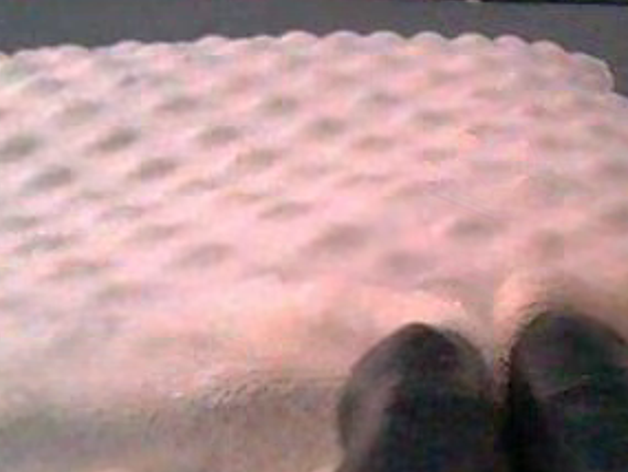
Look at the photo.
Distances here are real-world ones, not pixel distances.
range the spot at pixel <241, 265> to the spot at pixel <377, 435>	7 cm
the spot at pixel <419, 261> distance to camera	13 cm
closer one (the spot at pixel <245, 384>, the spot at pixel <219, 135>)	the spot at pixel <245, 384>
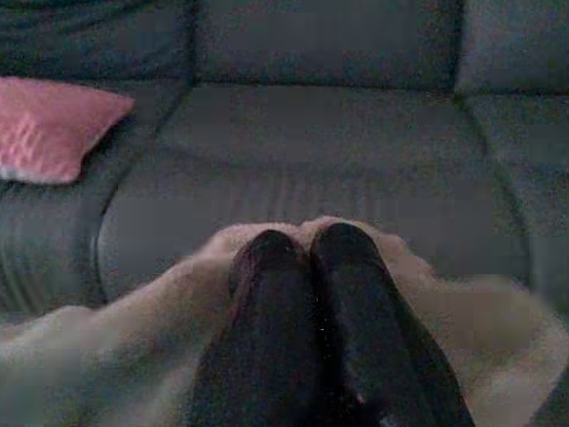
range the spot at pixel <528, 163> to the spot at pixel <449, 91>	28 cm
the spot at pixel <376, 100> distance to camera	87 cm
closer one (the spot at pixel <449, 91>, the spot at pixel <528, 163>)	the spot at pixel <528, 163>
